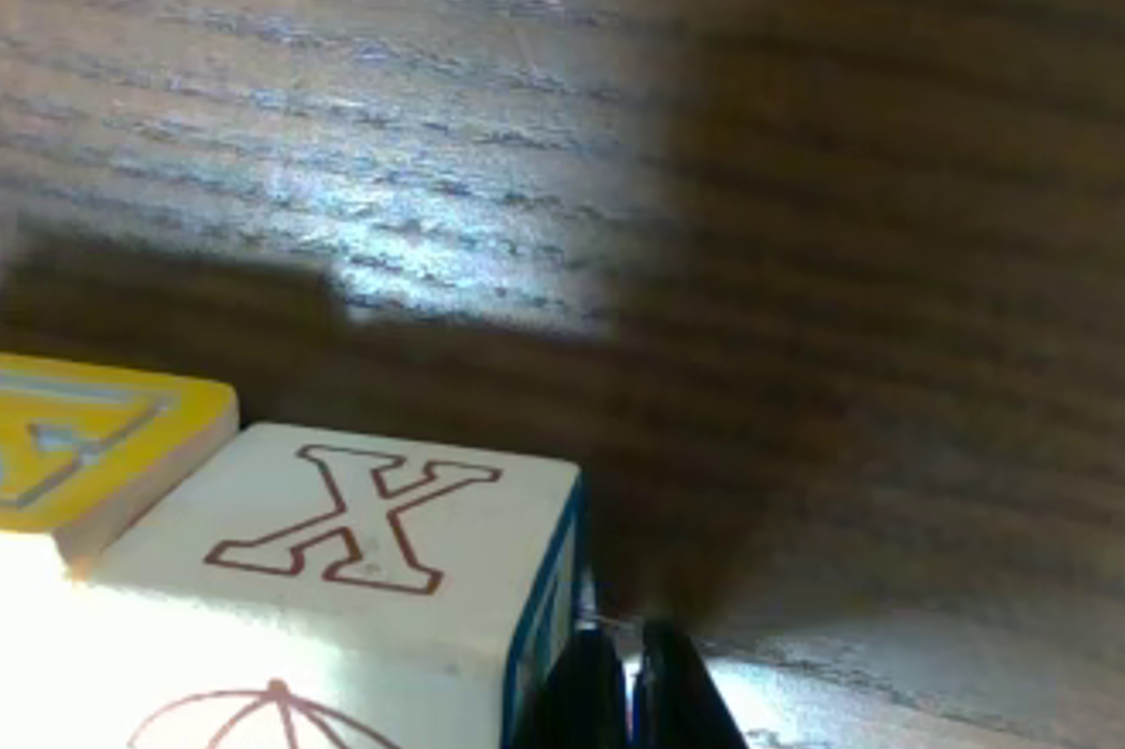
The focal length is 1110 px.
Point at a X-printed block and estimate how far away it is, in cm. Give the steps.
Pixel: (326, 610)
Endpoints: (84, 671), (520, 704)
Size in the image = √((520 - 84)² + (704 - 671)²) = 437 px
Actual size ≈ 3.2 cm
Depth = focal length · actual size / size in the image = 1110 · 3.2 / 437 = 8.1 cm
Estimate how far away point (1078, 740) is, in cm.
9.8
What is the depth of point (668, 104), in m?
0.09
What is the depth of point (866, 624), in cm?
9.8
